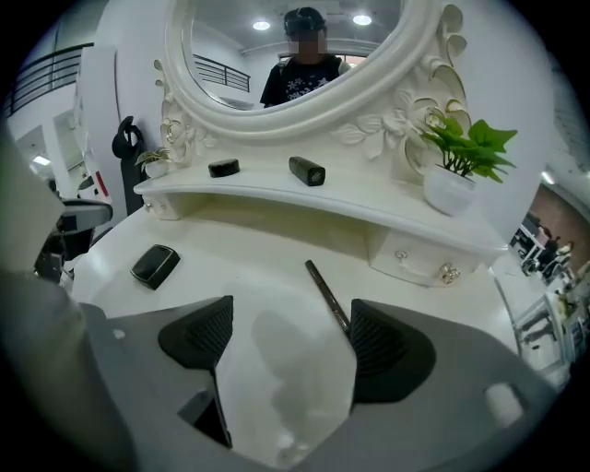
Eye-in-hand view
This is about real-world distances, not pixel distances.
Input: What's the spatial distance between the spot at (194, 284) and the spot at (312, 335)?
Output: Around 15.1 cm
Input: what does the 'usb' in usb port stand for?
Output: universal serial bus
Input: What's the straight distance from the spot at (376, 336) over to the pencil at (326, 293)?
Output: Around 9.2 cm
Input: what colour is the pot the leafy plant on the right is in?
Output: white
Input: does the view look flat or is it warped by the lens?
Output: warped, like a fisheye lens
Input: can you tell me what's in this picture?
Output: a gripper reaches over a white vanity table with an ornate mirror, a couple of potted plants, a thin dark stick and a few small dark items on it.
